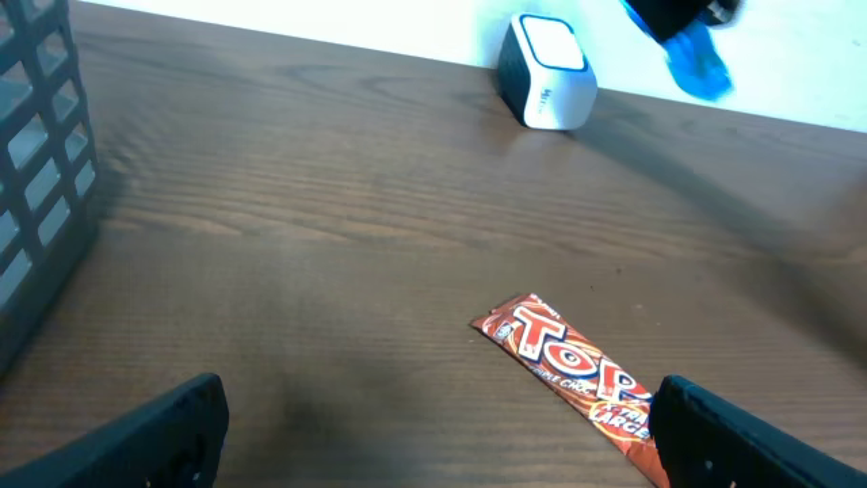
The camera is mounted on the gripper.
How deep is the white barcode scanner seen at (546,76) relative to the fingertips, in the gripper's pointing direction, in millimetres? 424 mm in the pointing direction.
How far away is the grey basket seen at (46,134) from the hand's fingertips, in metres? I estimate 0.215 m.
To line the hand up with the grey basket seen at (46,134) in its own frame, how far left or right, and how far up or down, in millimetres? To line the gripper up with the grey basket seen at (46,134) in its own frame, it should move 173 mm to the left and 31 mm up.
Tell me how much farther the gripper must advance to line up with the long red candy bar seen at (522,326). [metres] Around 0.161 m to go.
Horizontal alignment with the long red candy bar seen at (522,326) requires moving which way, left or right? Right for the long red candy bar seen at (522,326).
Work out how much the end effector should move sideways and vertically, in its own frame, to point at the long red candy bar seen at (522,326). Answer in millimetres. Aligning the claw with the long red candy bar seen at (522,326) in the tool frame takes 55 mm to the right and 99 mm down.
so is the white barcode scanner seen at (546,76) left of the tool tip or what no
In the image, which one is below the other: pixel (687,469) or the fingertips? Pixel (687,469) appears below the fingertips in the image.
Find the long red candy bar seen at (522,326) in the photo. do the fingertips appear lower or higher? In the photo, the fingertips appear lower than the long red candy bar seen at (522,326).
